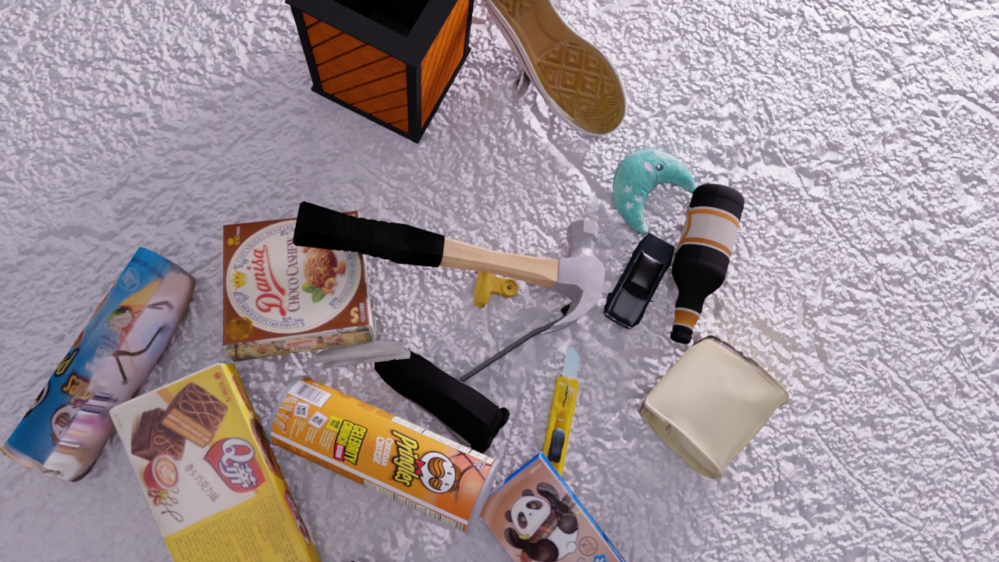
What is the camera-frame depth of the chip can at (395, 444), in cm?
70.1
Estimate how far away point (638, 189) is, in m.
0.822
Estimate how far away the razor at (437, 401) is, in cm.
74.6
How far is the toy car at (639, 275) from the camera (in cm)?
80.7
